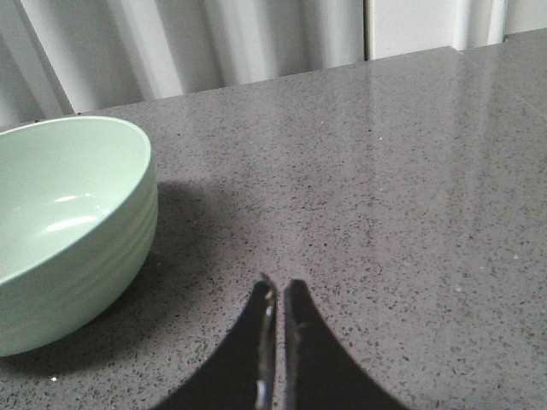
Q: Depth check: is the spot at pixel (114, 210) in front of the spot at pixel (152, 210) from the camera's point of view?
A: yes
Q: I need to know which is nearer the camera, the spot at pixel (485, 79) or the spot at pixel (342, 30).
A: the spot at pixel (485, 79)
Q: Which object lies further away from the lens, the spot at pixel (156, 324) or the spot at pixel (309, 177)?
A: the spot at pixel (309, 177)
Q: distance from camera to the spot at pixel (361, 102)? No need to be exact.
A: 50 centimetres
